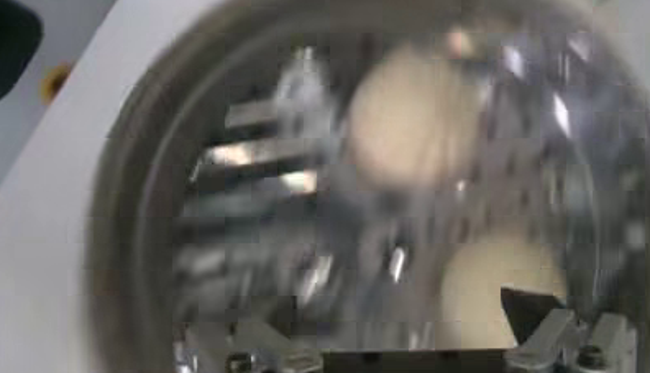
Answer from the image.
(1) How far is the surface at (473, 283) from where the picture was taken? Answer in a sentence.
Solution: Along the camera's viewing axis, the surface at (473, 283) is 31.9 cm out.
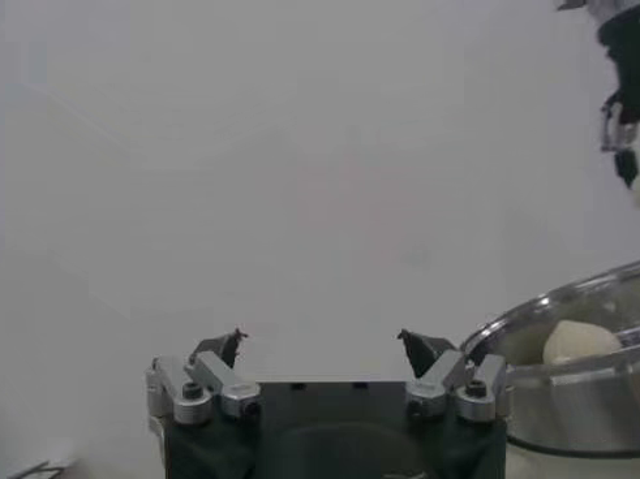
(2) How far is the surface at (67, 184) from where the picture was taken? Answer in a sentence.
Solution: Along the camera's viewing axis, the surface at (67, 184) is 69.8 cm out.
